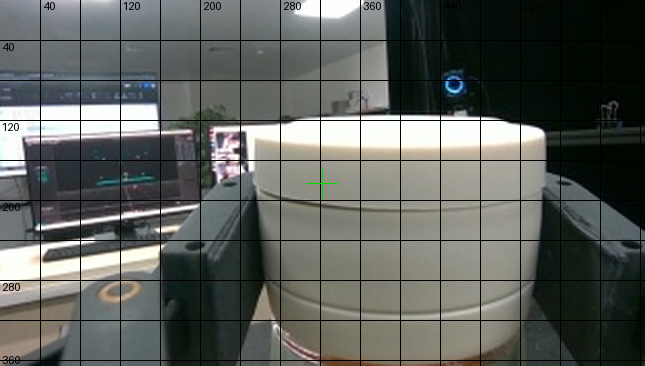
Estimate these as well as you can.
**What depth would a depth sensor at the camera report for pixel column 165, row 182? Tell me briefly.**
It's about 5.6 feet away.

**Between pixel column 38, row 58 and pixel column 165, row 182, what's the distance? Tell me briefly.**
About 9.6 feet.

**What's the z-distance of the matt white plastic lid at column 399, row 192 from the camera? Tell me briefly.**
About 0.2 feet from the camera.

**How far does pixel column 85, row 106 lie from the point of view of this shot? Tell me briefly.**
Depth: 12.1 feet.

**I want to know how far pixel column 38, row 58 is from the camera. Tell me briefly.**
It's about 12.5 feet away.

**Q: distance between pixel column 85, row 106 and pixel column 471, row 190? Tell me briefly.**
Around 13.6 feet, point to point.

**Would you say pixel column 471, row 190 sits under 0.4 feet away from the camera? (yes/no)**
Yes.

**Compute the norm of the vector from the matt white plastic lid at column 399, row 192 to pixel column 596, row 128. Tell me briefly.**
I get 3.4 feet.

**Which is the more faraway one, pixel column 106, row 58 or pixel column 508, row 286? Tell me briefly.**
That's pixel column 106, row 58.

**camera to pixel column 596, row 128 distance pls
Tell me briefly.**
I'd say 3.0 feet.

